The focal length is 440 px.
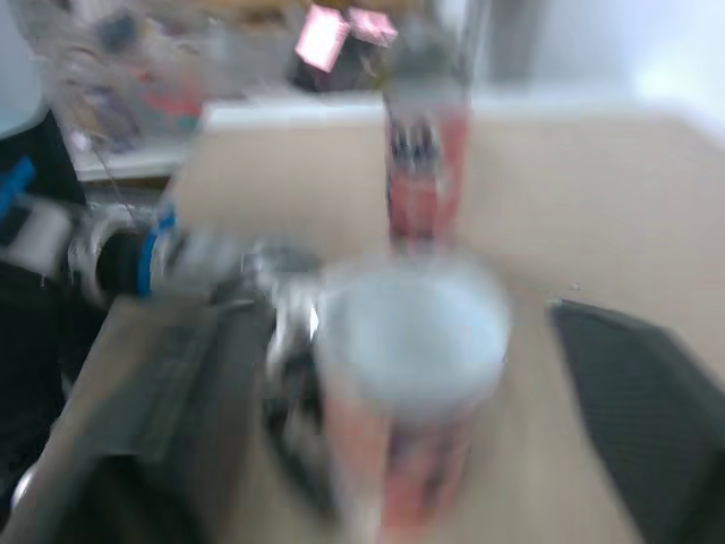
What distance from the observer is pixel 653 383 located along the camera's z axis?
70 millimetres

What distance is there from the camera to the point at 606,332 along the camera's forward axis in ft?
0.272

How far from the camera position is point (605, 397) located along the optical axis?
83 millimetres

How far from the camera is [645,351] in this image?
7.2cm

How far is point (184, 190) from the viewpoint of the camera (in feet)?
1.734

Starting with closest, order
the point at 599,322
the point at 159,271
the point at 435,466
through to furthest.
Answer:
the point at 599,322, the point at 435,466, the point at 159,271

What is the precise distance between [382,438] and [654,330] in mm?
121

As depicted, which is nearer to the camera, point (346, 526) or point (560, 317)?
point (560, 317)

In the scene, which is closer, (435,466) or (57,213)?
(435,466)

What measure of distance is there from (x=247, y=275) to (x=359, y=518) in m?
0.167

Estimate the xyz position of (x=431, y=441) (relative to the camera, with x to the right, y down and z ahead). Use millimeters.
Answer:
(26, 67, 176)

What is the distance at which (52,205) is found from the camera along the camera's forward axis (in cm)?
33.9

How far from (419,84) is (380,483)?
10.53 inches

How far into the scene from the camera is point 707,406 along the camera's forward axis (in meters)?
0.062

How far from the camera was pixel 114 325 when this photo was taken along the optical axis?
352mm

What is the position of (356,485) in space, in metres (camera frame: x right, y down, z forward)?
(-0.004, 0.101, 0.210)

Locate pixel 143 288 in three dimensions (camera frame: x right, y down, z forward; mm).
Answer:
(-166, 12, 332)

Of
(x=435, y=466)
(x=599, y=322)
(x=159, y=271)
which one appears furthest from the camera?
(x=159, y=271)

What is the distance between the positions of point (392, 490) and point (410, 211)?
9.66 inches

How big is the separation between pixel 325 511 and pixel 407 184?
253 mm

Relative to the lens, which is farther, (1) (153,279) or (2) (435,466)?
(1) (153,279)

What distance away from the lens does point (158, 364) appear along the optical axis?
6.5 cm

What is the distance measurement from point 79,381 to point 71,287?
0.074 metres
